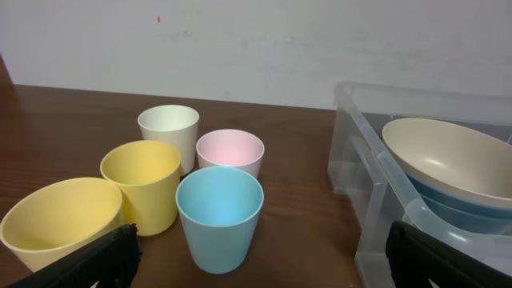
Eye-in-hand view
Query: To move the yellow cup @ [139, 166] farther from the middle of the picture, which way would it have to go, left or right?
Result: left
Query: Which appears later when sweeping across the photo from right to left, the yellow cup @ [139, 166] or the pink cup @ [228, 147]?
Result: the yellow cup
